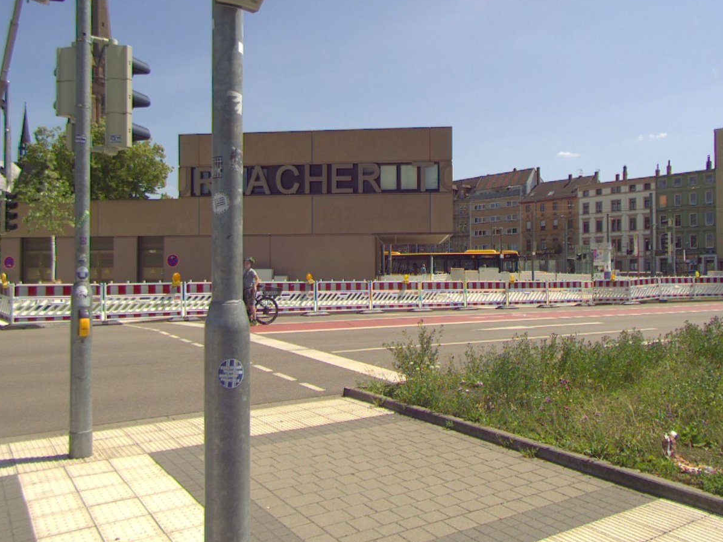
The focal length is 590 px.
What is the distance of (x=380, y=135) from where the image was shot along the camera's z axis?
89.2ft

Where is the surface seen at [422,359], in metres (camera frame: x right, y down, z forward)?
(0.70, 0.98, 6.92)

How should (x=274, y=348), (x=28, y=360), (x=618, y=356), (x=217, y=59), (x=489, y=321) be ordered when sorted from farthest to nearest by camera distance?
1. (x=489, y=321)
2. (x=274, y=348)
3. (x=28, y=360)
4. (x=618, y=356)
5. (x=217, y=59)

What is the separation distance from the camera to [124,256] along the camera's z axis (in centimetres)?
2803

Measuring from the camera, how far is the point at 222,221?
205 cm

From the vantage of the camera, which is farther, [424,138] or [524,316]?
[424,138]

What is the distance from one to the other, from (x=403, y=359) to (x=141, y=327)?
7.94 metres

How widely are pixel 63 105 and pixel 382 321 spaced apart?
11.0 m

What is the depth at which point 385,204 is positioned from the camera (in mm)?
27154

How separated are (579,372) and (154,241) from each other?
82.5 ft

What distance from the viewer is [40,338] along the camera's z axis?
10820 mm

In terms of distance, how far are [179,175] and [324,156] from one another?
700cm

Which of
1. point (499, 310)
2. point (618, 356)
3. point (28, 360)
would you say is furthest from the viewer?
point (499, 310)

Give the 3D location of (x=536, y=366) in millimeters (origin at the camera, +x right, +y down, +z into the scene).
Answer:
(2053, 1072, 7078)

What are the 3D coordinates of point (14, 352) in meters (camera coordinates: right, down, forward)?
(-5.48, 1.23, 9.24)

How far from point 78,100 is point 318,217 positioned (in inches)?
900

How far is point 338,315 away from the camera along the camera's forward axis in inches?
656

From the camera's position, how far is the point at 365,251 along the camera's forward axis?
27202 millimetres

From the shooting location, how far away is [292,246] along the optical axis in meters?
27.5

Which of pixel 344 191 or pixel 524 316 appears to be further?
pixel 344 191

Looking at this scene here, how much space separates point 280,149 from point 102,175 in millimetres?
54674

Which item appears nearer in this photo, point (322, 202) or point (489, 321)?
point (489, 321)

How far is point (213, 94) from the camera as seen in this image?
77.9 inches
